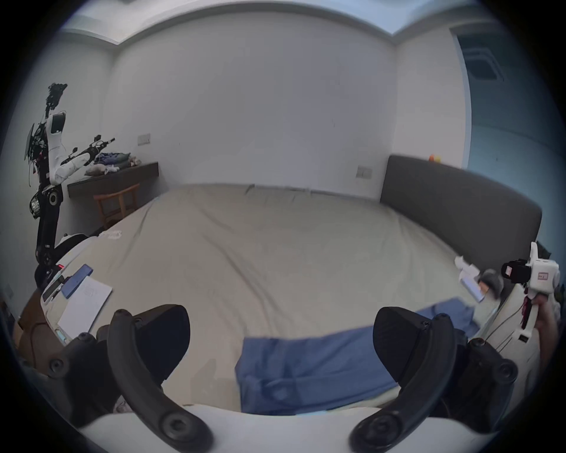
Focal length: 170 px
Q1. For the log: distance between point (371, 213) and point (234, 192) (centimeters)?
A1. It's about 102.2 centimeters.

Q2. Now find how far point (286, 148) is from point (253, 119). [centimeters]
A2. Roughly 37.7 centimeters.

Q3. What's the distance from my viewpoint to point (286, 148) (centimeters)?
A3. 133.1 centimeters.

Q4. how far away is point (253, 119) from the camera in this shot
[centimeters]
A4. 119.6 centimeters or so.

